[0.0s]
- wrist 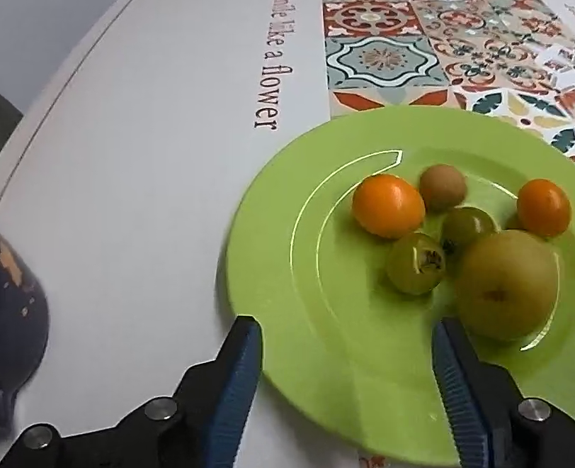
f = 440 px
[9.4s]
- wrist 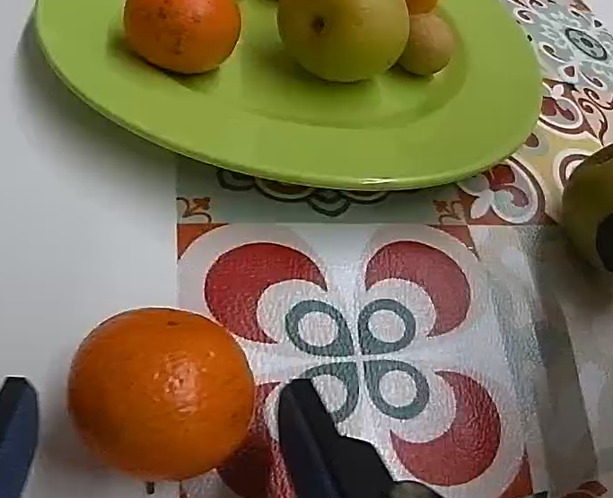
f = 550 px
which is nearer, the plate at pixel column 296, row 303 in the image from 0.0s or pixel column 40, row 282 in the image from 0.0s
The plate at pixel column 296, row 303 in the image from 0.0s
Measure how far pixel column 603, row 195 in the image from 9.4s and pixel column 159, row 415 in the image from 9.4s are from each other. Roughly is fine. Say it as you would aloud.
Fifteen centimetres
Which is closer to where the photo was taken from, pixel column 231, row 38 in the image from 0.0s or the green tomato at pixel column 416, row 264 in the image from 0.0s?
The green tomato at pixel column 416, row 264 in the image from 0.0s
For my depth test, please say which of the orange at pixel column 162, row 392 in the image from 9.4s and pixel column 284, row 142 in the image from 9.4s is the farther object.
Pixel column 284, row 142 in the image from 9.4s
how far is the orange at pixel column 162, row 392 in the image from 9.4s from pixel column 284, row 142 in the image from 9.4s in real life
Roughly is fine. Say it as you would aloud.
Nine centimetres
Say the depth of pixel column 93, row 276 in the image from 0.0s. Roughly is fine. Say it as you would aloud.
Twenty-four centimetres
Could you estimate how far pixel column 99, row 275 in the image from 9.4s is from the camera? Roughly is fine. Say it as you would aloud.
Fifteen centimetres
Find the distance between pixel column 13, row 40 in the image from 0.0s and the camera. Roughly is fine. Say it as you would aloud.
Eighty-seven centimetres
